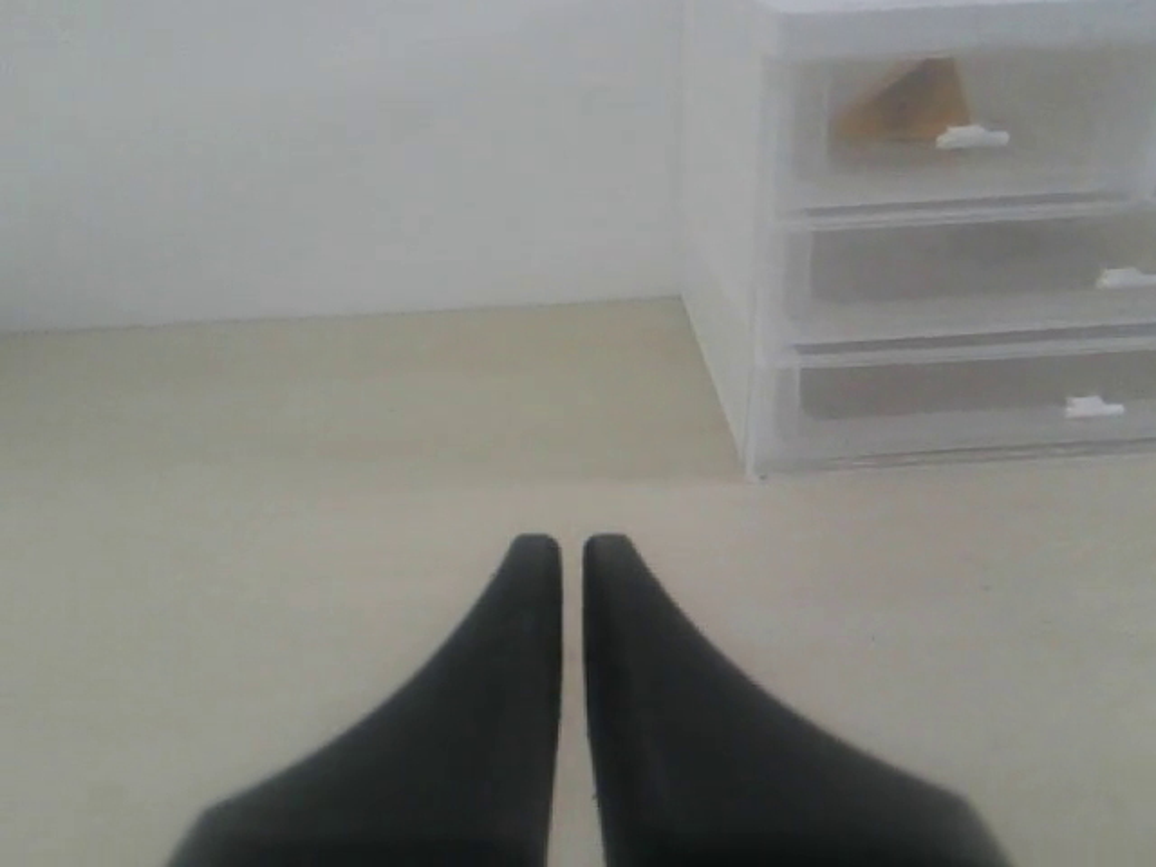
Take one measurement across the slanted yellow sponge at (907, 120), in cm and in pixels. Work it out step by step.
Real size ≈ 3.0 cm
Opposite edges: (888, 84), (919, 141)
Apparent size = √((919 - 888)² + (141 - 84)²) = 65 px
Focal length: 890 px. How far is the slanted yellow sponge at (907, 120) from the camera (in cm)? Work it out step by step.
Depth = focal length × real size / apparent size = 890 × 3.0 / 65 = 41.1 cm
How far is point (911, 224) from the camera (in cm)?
42.0
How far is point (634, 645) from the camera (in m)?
0.083
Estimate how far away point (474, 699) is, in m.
0.075
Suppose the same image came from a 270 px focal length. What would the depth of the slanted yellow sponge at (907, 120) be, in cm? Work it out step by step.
Depth = focal length × real size / apparent size = 270 × 3.0 / 65 = 12.5 cm
